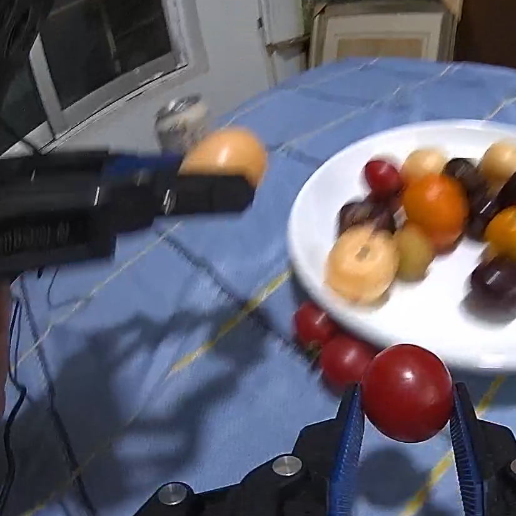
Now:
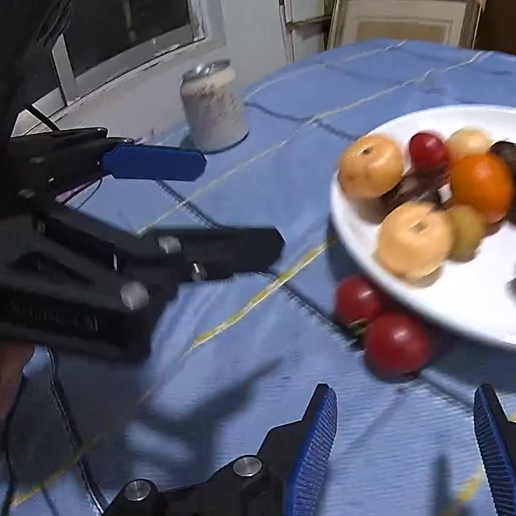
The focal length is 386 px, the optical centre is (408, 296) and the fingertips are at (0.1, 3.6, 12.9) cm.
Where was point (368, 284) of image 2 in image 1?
[320, 310]
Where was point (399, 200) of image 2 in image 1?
[353, 226]
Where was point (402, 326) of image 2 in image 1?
[351, 348]
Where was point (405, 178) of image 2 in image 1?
[360, 204]
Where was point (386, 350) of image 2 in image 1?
[338, 371]
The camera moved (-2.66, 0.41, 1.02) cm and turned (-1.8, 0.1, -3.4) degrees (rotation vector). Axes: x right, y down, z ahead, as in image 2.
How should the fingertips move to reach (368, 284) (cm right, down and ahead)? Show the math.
In image 1: (320, 310)
Lens distortion: small
Without the rotation = (320, 310) rotated by (1.8, -0.1, 3.4) degrees = (319, 293)
Shift in x = 319 - 368 = -49 px
Pixels from centre = 319 - 408 = -89 px
Depth = (focal length * move right - pixels from centre * move ahead) / shift = (386 * (-2.66) - (-89) * 1.02) / (-49) = (-1026.76 - (-90.78)) / (-49) = -935.98 / (-49) = 19.1 cm
Right of the camera = (x - centre x) * depth / focal length = (368 - 408) * 19.1 / 386 = -2.0 cm
Down from the camera = (y - centre y) * depth / focal length = (284 - 296) * 19.1 / 386 = -0.6 cm
Offset = (right, down, depth) - fingertips = (-2.0, -0.6, 19.1) - (0.1, 3.6, 12.9) = (-2.1, -4.2, 6.2) cm
Would the fingertips close on that exact spot? no
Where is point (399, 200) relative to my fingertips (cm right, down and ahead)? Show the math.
In image 1: (353, 226)
Lens distortion: small
Without the rotation = (353, 226) rotated by (1.8, -0.1, 3.4) degrees = (357, 210)
Shift in x = 357 - 399 = -42 px
Pixels from centre = 357 - 408 = -51 px
Depth = (focal length * move right - pixels from centre * move ahead) / shift = (386 * (-2.66) - (-51) * 1.02) / (-42) = (-1026.76 - (-52.02)) / (-42) = -974.74 / (-42) = 23.2 cm
Right of the camera ~ -0.5 cm
Down from the camera ~ -6.0 cm
Offset = (right, down, depth) - fingertips = (-0.5, -6.0, 23.2) - (0.1, 3.6, 12.9) = (-0.6, -9.6, 10.3) cm
Would the fingertips close on that exact spot? no
